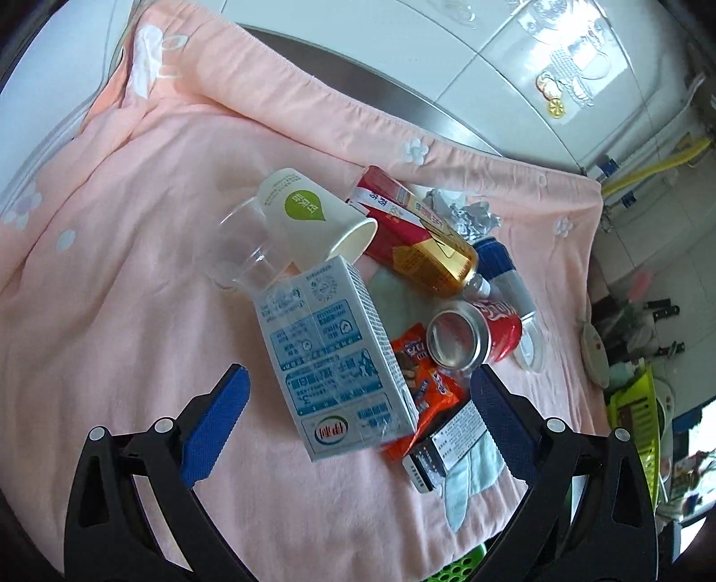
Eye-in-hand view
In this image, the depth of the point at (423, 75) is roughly 287 millimeters.
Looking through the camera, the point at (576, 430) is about 340 millimeters away.
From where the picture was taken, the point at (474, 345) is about 196 millimeters away.
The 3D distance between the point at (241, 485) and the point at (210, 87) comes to 379 millimeters.
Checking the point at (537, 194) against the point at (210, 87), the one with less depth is the point at (210, 87).
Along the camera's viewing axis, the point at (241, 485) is 125 millimeters out.
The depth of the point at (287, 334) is 153 millimeters.
